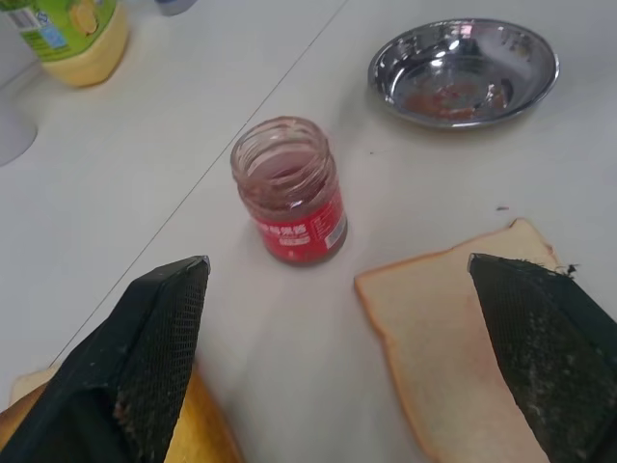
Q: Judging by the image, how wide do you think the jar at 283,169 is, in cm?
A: 5.3 centimeters.
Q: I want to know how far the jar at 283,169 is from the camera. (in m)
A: 0.205 meters.
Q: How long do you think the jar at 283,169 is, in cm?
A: 9.0 centimeters.
